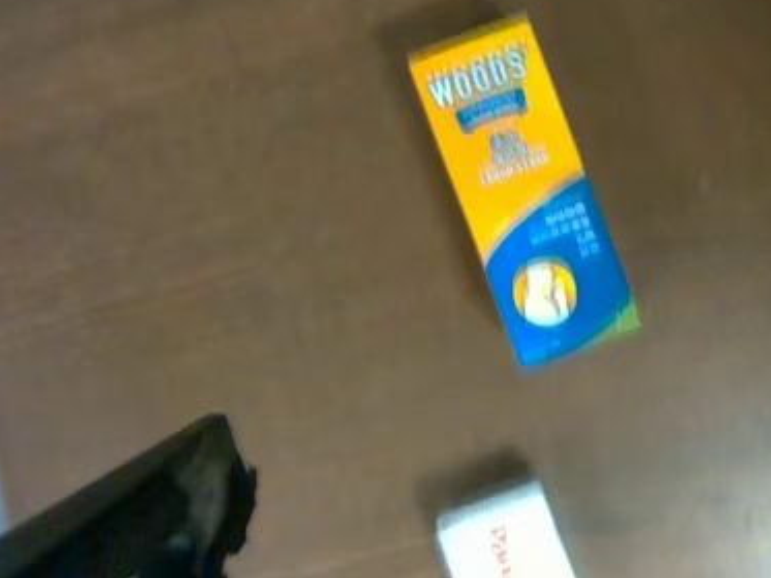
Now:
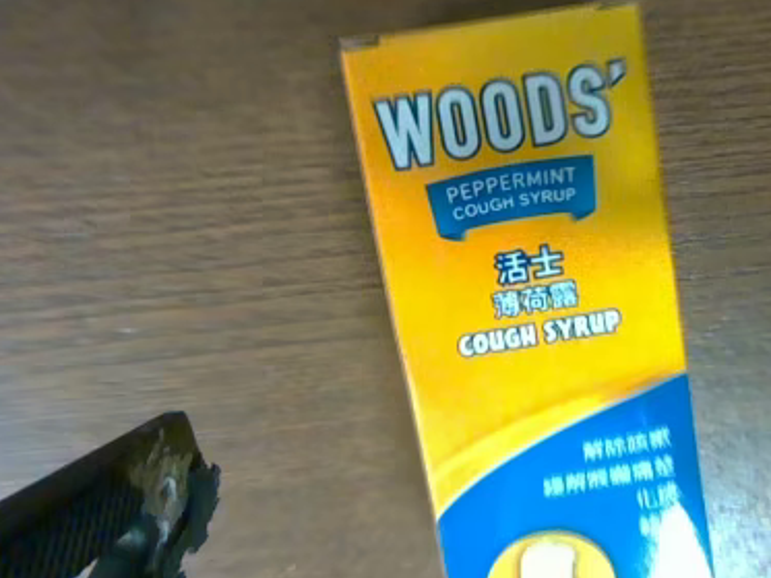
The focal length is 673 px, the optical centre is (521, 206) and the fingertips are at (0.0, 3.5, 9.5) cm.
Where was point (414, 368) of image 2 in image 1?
[463, 196]
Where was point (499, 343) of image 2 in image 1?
[498, 176]
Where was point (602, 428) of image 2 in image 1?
[552, 207]
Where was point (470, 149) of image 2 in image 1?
[469, 94]
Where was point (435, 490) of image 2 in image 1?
[482, 252]
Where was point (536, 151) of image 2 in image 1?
[498, 90]
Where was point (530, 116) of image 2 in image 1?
[492, 76]
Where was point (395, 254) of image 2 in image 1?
[445, 145]
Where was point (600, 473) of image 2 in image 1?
[556, 229]
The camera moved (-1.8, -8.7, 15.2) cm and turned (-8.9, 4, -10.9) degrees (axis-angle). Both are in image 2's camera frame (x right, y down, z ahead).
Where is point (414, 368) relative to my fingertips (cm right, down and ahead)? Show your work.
In image 1: (463, 196)
Lens distortion: small
Corrected for the turn = (463, 196) rotated by (8.9, -4, 10.9) degrees = (427, 75)
Disparity in y = 75 - 368 = -293 px
Pixels from centre = 75 - 206 = -131 px
Depth = (focal length * move down - pixels from centre * move ahead) / disparity = (673 * (-8.7) - (-131) * 15.2) / (-293) = (-5855.1 - (-1991.2)) / (-293) = -3863.9 / (-293) = 13.2 cm
Right of the camera = (x - centre x) * depth / focal length = (414 - 521) * 13.2 / 673 = -2.1 cm
Down from the camera = (y - centre y) * depth / focal length = (368 - 206) * 13.2 / 673 = 3.2 cm
Offset = (right, down, depth) - fingertips = (-2.1, 3.2, 13.2) - (0.0, 3.5, 9.5) = (-2.1, -0.3, 3.7) cm
Between the fingers? no
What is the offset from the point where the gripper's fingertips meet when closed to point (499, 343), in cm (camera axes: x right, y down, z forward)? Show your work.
In image 1: (498, 176)
Lens distortion: small
Corrected for the turn = (498, 176) rotated by (8.9, -4, 10.9) degrees = (466, 61)
Disparity in y = 61 - 343 = -282 px
Pixels from centre = 61 - 206 = -145 px
Depth = (focal length * move down - pixels from centre * move ahead) / disparity = (673 * (-8.7) - (-145) * 15.2) / (-282) = (-5855.1 - (-2204)) / (-282) = -3651.1 / (-282) = 12.9 cm
Right of the camera = (x - centre x) * depth / focal length = (499 - 521) * 12.9 / 673 = -0.4 cm
Down from the camera = (y - centre y) * depth / focal length = (343 - 206) * 12.9 / 673 = 2.6 cm
Offset = (right, down, depth) - fingertips = (-0.4, 2.6, 12.9) - (0.0, 3.5, 9.5) = (-0.4, -0.9, 3.4) cm
Between the fingers? no
